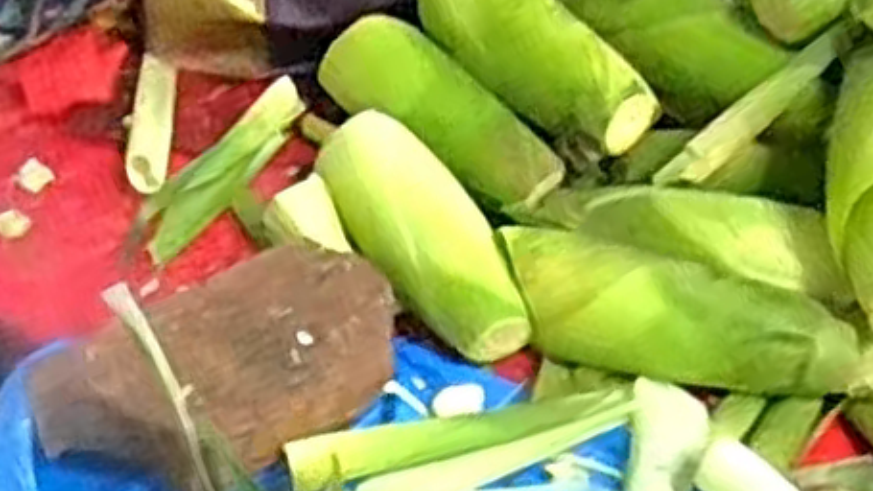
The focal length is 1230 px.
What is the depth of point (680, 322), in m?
0.696
